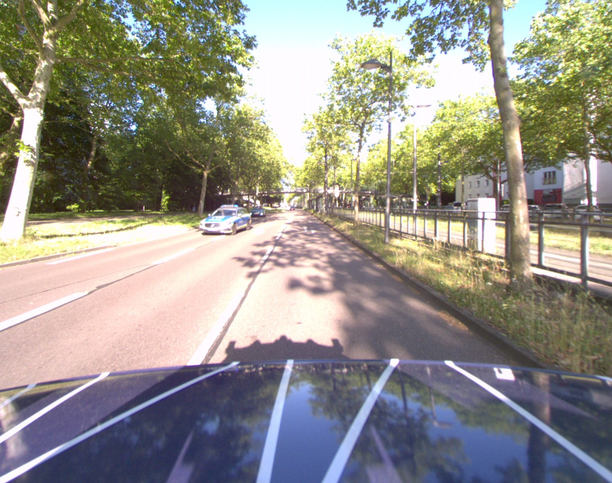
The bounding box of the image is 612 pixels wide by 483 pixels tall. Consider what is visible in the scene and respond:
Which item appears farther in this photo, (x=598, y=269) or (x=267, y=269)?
(x=267, y=269)

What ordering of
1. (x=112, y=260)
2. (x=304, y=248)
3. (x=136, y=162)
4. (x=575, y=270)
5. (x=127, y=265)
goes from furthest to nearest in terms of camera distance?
(x=136, y=162)
(x=304, y=248)
(x=112, y=260)
(x=127, y=265)
(x=575, y=270)

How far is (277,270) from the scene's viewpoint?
8015 mm

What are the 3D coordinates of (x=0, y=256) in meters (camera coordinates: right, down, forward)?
(-9.05, 0.44, 8.78)

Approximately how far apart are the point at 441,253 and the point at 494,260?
227 cm

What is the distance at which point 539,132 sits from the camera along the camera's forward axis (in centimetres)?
2328

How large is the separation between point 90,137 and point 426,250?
102 ft

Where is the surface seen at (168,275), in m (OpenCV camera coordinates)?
(-3.47, 0.83, 7.73)

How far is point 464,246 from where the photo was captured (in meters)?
6.94

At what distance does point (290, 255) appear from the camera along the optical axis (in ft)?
33.8

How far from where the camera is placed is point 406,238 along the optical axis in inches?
434

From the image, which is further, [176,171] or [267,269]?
[176,171]

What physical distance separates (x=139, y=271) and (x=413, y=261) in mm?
6984

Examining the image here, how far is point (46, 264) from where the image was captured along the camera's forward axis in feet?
29.8

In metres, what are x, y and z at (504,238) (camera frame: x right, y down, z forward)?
(8.39, -0.16, 13.63)

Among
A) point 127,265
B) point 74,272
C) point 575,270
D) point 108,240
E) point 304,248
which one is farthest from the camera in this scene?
point 108,240

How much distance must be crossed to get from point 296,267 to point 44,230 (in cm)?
1278

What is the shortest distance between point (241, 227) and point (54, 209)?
17674 mm

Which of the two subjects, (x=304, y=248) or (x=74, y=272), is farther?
(x=304, y=248)

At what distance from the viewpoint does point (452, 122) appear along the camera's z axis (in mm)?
27056

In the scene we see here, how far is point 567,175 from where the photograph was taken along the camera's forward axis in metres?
42.1

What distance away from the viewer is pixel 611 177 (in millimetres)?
39817

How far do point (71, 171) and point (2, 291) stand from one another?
2422 centimetres
